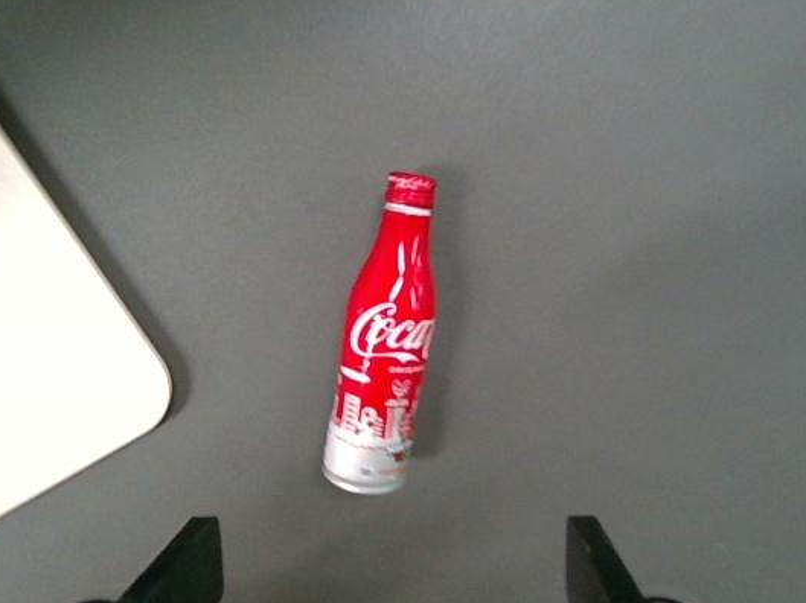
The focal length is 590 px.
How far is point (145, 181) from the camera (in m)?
0.350
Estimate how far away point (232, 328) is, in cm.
36.9
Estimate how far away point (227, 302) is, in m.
0.366
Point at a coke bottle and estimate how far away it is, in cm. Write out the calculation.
Location: (389, 329)
Edges: (362, 492), (413, 174)
Apparent span = √((413 - 362)² + (492 - 174)²) = 322 px
Actual span ≈ 18.4 cm
Depth = focal length · actual span / apparent span = 590 · 18.4 / 322 = 33.7 cm
